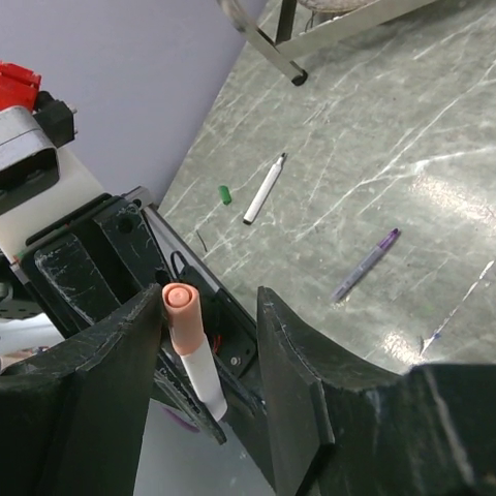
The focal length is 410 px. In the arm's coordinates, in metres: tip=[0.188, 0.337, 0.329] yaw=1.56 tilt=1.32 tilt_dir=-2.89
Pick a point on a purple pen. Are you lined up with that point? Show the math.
Purple pen: at (382, 247)
Going straight down, the gripper lands at: (474, 350)
Offset right in the image ≈ -0.064 m
Offset up in the image ≈ 0.109 m
Image right, in the arm's axes = (cos(yaw), sin(yaw)) = (cos(1.56), sin(1.56)) = (0.011, 1.000)
Image up, in the arm's axes = (-sin(yaw), cos(yaw)) = (-1.000, 0.011)
Move = offset right * image right + offset up * image up = -0.064 * (0.011, 1.000) + 0.109 * (-1.000, 0.011) = (-0.110, -0.063) m
New position = tip + move = (0.188, 0.337) + (-0.110, -0.063) = (0.078, 0.274) m
Length of the move = sqrt((-0.110)^2 + (-0.063)^2) = 0.127 m
Lined up (within 0.02 m)? 0.127 >= 0.02, so no
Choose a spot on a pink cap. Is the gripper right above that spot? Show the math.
Pink cap: at (180, 297)
Going straight down, the gripper lands at: (474, 350)
Offset right in the image ≈ 0.005 m (measured in the arm's xy plane; from this camera angle, the point appears left of the landing spot)
Offset up in the image ≈ -0.003 m
Image right, in the arm's axes = (cos(yaw), sin(yaw)) = (cos(1.56), sin(1.56)) = (0.011, 1.000)
Image up, in the arm's axes = (-sin(yaw), cos(yaw)) = (-1.000, 0.011)
Move = offset right * image right + offset up * image up = 0.005 * (0.011, 1.000) + (-0.003) * (-1.000, 0.011) = (0.003, 0.005) m
New position = tip + move = (0.188, 0.337) + (0.003, 0.005) = (0.191, 0.342) m
Length of the move = sqrt(0.003^2 + 0.005^2) = 0.006 m
Lined up (within 0.02 m)? 0.006 < 0.02, so yes
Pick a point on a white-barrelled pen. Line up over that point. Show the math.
White-barrelled pen: at (277, 167)
Going straight down, the gripper lands at: (474, 350)
Offset right in the image ≈ -0.193 m
Offset up in the image ≈ 0.255 m
Image right, in the arm's axes = (cos(yaw), sin(yaw)) = (cos(1.56), sin(1.56)) = (0.011, 1.000)
Image up, in the arm's axes = (-sin(yaw), cos(yaw)) = (-1.000, 0.011)
Move = offset right * image right + offset up * image up = -0.193 * (0.011, 1.000) + 0.255 * (-1.000, 0.011) = (-0.257, -0.190) m
New position = tip + move = (0.188, 0.337) + (-0.257, -0.190) = (-0.069, 0.147) m
Length of the move = sqrt((-0.257)^2 + (-0.190)^2) = 0.320 m
Lined up before the move (within 0.02 m)? 0.320 >= 0.02, so no
